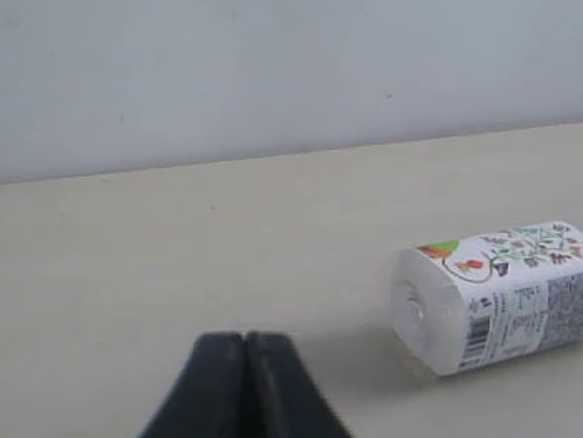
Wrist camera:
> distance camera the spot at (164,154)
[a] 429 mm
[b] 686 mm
[b] 686 mm
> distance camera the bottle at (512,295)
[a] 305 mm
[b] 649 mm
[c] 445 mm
[c] 445 mm
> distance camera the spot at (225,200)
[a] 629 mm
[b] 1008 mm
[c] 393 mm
[a] 629 mm
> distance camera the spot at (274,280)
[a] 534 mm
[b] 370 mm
[a] 534 mm
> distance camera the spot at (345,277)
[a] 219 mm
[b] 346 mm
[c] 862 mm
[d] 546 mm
[d] 546 mm
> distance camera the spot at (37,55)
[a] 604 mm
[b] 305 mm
[a] 604 mm
